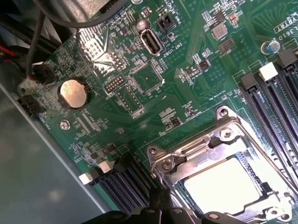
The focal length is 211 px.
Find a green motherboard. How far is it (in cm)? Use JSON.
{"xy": [175, 96], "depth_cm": 13.9}
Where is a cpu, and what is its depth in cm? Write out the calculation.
Pixel: (221, 184)
Endpoints: (196, 204), (249, 177)
Apparent size = √((249 − 196)² + (204 − 177)²) = 59 px
Actual size ≈ 4.2 cm
Depth = focal length × actual size ÷ apparent size = 211 × 4.2 ÷ 59 = 15.0 cm
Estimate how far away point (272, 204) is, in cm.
14.7
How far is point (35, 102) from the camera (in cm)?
15.7
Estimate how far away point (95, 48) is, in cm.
13.8
